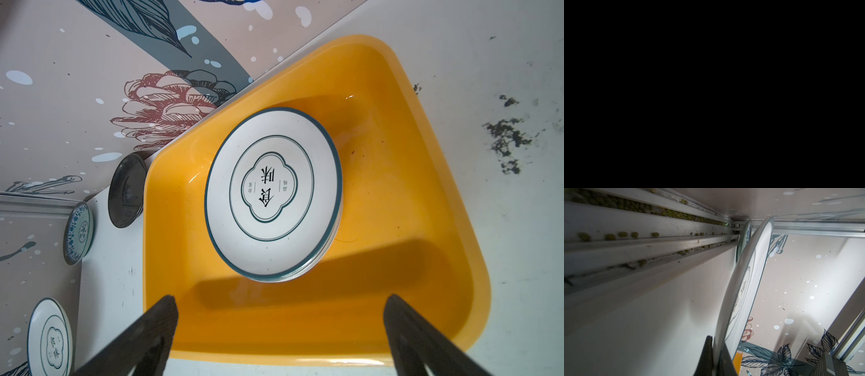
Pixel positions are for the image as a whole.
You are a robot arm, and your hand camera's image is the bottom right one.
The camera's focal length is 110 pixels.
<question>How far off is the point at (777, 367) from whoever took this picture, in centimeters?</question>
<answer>58.1 centimeters or so.</answer>
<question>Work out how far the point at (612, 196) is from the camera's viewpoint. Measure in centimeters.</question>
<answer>About 7.8 centimeters from the camera.</answer>
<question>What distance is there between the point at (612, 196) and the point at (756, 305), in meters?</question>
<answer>It's about 0.530 meters.</answer>
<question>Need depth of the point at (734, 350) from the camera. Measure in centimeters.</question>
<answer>Its depth is about 17.0 centimeters.</answer>
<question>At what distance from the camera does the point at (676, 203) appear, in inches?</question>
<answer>5.0 inches, roughly.</answer>
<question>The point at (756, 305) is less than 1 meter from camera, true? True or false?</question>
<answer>True</answer>
